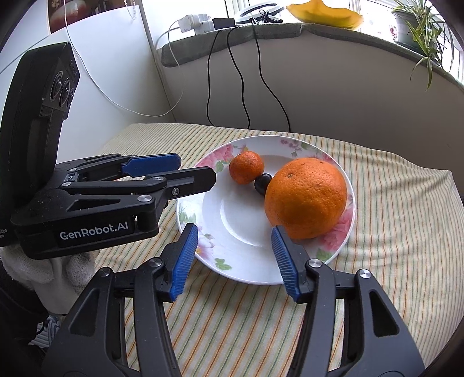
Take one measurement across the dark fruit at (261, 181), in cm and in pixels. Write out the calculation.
Actual size ~ 2.1 cm
Opposite edges: (258, 192), (265, 173)
Size in pixels = sqrt((265 - 258)**2 + (192 - 173)**2) = 20 px
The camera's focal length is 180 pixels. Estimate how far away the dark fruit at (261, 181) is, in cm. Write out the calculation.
Depth = focal length * actual size / size in pixels = 180 * 2.1 / 20 = 18.9 cm
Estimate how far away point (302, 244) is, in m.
0.139
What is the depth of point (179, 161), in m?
0.167
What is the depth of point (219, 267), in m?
0.124
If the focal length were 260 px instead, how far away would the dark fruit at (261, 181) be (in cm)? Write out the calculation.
Depth = focal length * actual size / size in pixels = 260 * 2.1 / 20 = 27.3 cm
